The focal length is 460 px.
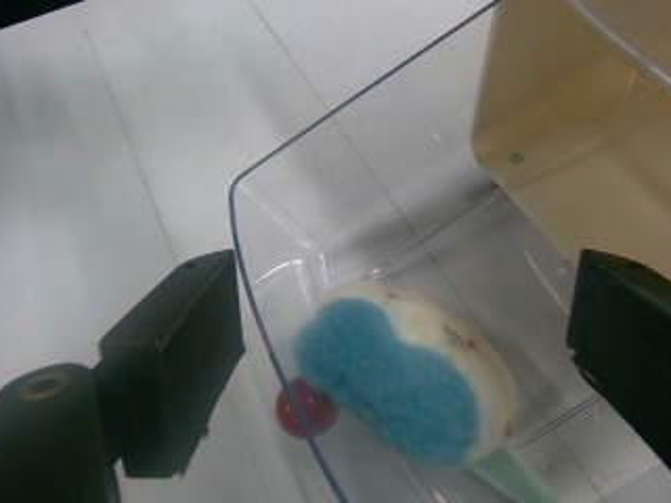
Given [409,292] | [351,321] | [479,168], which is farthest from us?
[479,168]

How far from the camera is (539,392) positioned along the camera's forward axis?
0.149 m

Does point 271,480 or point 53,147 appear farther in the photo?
point 53,147

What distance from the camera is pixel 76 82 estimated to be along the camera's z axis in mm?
252

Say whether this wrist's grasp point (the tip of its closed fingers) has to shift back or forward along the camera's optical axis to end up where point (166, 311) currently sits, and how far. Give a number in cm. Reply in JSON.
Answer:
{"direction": "back", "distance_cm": 3.6}

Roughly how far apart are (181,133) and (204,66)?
0.046 m

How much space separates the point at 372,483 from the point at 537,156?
0.132 m

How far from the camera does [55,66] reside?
26.0 cm

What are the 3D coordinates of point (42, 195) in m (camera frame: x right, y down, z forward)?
(-0.136, -0.026, 0.220)

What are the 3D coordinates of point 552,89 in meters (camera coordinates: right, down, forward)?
(0.080, -0.060, 0.163)

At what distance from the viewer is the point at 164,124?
0.757 feet

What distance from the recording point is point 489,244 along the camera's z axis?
0.583 feet

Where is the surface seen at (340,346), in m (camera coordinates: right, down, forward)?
(0.001, 0.024, 0.115)

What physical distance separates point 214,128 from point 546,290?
0.547ft

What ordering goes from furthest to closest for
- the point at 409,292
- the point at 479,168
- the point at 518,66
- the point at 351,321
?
the point at 479,168 → the point at 409,292 → the point at 518,66 → the point at 351,321

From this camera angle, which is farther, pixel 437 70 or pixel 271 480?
pixel 437 70

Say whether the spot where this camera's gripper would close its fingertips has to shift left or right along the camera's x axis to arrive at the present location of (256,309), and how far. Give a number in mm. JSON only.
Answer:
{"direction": "left", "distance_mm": 46}

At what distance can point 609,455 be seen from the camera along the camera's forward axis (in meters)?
0.137

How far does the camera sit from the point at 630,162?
0.164m

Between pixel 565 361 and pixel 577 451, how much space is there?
2.9 cm

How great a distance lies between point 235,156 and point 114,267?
0.235 ft

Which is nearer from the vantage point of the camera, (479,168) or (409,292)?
(409,292)

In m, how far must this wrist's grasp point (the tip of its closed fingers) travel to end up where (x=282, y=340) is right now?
0.075

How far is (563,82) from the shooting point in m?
0.161

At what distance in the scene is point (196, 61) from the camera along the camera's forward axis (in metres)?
0.249

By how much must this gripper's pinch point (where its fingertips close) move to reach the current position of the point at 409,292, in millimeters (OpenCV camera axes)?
(13, 9, 62)

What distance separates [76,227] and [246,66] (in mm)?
116
